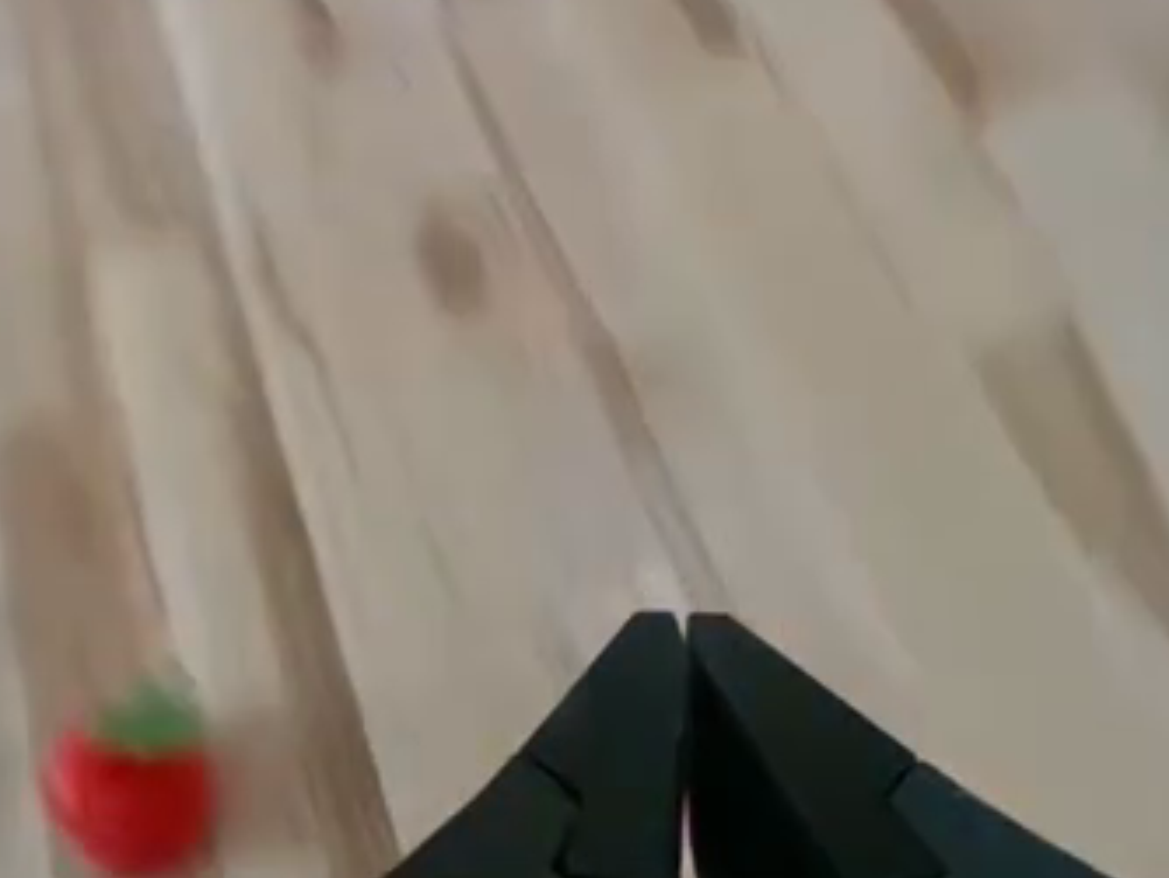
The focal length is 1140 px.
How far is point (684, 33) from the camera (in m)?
0.360
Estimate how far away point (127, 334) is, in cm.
34.7
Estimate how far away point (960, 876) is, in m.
0.060
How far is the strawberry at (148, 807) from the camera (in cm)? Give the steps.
Actual size ≈ 4.0 cm
Edge pixels: (98, 722), (184, 866)
Size in the image = √((184 − 98)² + (866 − 722)²) = 168 px
Distance = focal length × actual size / size in the image = 1140 × 4.0 / 168 = 27.1 cm
